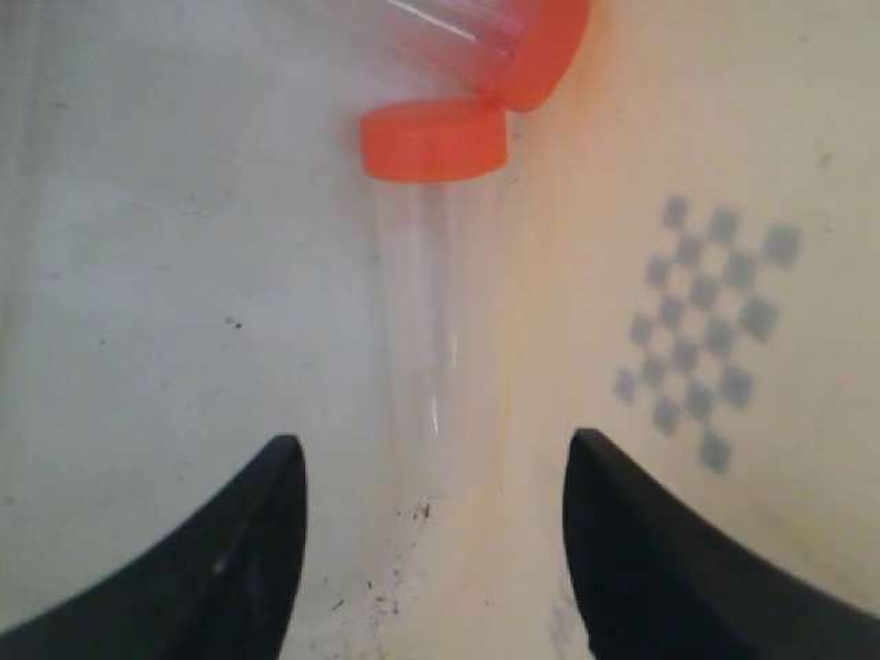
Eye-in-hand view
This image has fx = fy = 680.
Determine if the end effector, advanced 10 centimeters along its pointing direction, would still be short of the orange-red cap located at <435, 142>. No.
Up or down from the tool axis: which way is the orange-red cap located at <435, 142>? Up.
